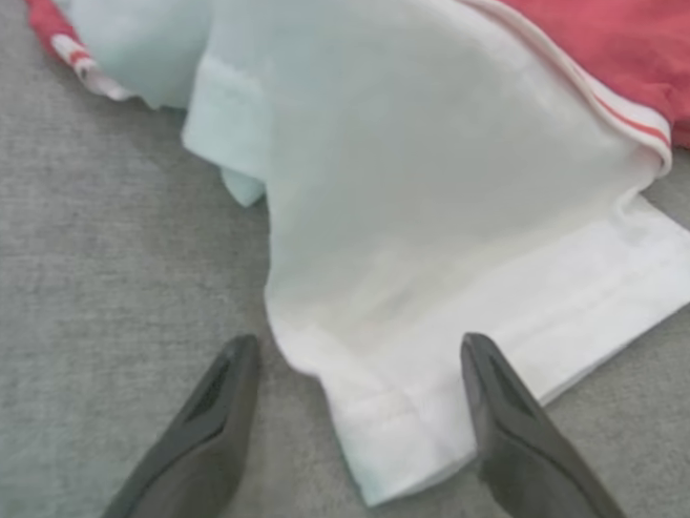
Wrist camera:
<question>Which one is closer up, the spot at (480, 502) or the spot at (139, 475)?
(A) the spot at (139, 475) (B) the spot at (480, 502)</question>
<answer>A</answer>
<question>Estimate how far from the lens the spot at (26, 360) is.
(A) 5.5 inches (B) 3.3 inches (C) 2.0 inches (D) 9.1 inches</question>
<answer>B</answer>
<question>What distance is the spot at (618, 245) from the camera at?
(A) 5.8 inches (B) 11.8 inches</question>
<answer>A</answer>
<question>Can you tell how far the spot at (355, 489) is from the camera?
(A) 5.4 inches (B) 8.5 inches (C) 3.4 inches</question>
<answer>C</answer>
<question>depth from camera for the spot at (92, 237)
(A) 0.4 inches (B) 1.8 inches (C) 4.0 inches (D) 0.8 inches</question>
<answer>C</answer>
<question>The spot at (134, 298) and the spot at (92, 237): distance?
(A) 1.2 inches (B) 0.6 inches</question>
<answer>B</answer>
